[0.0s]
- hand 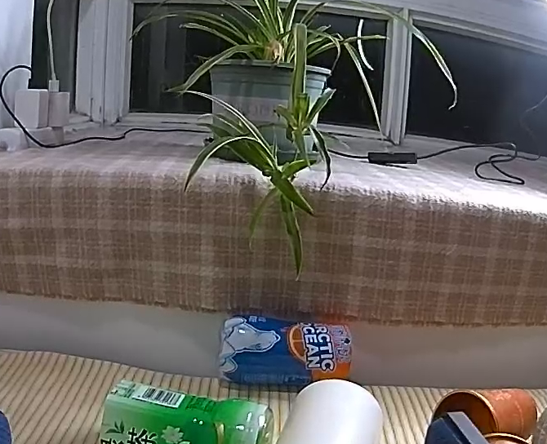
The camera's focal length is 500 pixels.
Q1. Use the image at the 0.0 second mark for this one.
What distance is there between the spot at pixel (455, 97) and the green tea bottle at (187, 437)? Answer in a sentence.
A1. Measured point to point, the spot at pixel (455, 97) and the green tea bottle at (187, 437) are 117.8 cm apart.

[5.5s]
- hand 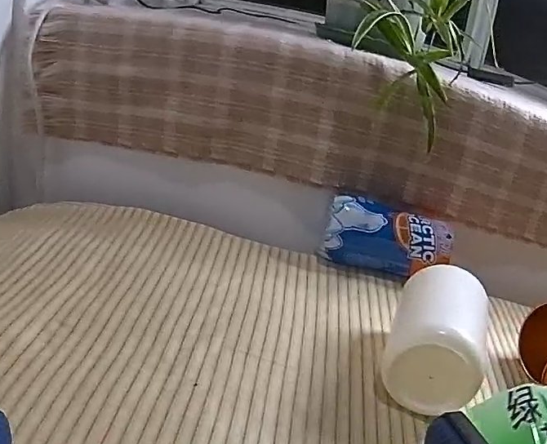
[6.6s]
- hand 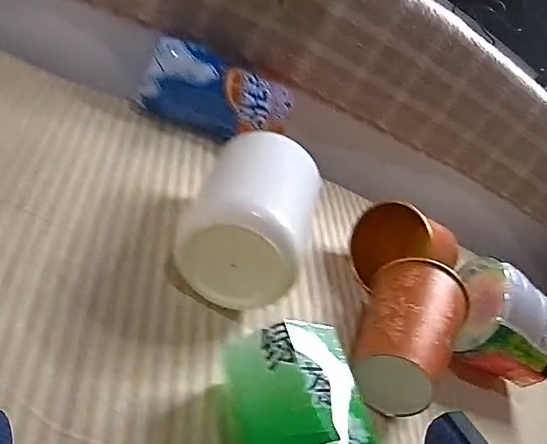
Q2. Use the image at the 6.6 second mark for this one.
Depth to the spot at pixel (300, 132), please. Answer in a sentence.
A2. From where the picture was taken, the spot at pixel (300, 132) is about 48.2 cm away.

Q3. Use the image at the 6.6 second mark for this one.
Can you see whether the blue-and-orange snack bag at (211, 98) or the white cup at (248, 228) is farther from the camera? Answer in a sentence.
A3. Of the blue-and-orange snack bag at (211, 98) and the white cup at (248, 228), the more distant from the viewpoint is the blue-and-orange snack bag.

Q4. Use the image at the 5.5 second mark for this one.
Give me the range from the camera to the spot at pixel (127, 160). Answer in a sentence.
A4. The estimated depth of the spot at pixel (127, 160) from the camera is 49.8 cm.

